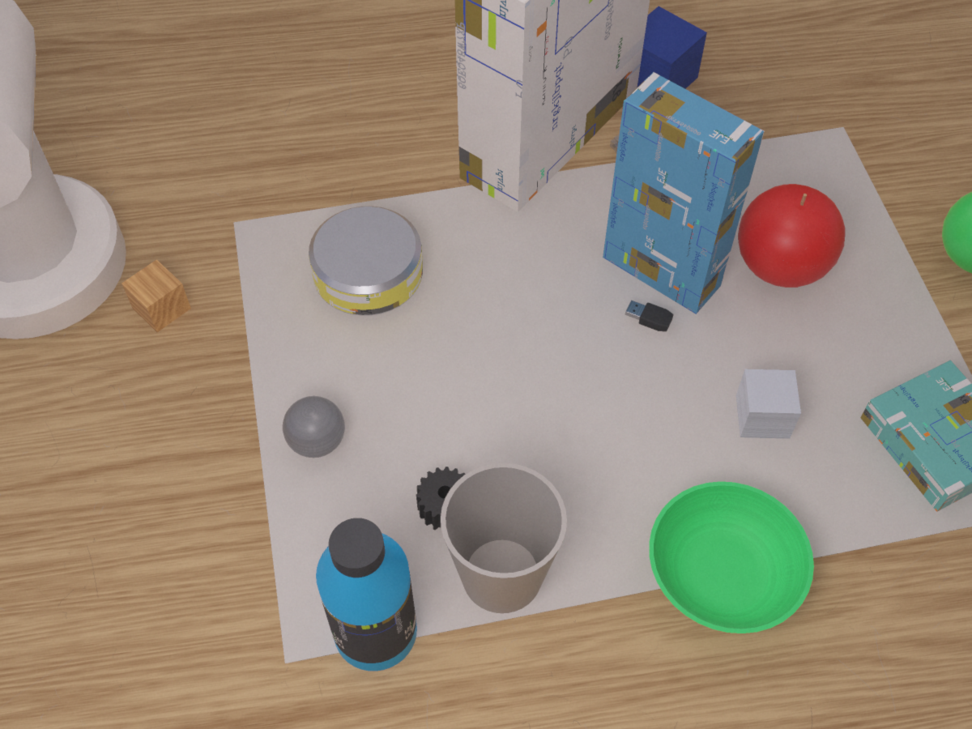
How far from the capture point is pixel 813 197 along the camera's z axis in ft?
2.808

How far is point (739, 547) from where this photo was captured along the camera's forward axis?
77.6 centimetres

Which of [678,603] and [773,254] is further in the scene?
[773,254]

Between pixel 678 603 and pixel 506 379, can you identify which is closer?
pixel 678 603

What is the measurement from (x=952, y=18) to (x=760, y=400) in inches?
19.45

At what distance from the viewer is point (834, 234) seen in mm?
850

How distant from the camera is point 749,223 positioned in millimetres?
865

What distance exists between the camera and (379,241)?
0.878 metres

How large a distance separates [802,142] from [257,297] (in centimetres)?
47.0

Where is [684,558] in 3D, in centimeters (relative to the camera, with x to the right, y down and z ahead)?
(13.2, 12.8, 77.2)

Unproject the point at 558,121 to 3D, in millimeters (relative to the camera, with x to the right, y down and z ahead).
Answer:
(57, -190, 909)

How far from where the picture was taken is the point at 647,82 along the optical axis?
0.782 meters

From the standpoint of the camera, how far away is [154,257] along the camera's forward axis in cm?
91.5

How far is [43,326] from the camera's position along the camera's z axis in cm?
86.2

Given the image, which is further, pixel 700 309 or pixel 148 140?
pixel 148 140

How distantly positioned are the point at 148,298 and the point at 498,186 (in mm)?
284

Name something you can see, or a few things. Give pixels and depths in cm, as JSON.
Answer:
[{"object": "ball", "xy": [313, 427], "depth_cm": 78.5}, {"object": "bottle", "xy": [367, 595], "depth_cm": 64.9}]

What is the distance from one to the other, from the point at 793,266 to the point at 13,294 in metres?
0.570
